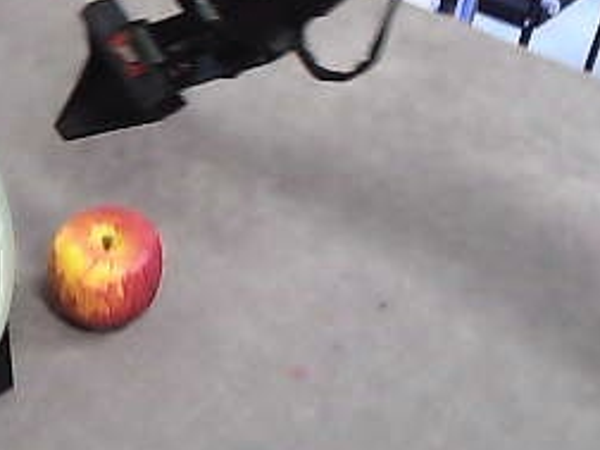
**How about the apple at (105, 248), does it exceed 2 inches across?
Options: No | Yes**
Yes

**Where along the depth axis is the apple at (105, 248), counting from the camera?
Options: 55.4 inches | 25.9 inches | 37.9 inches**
25.9 inches

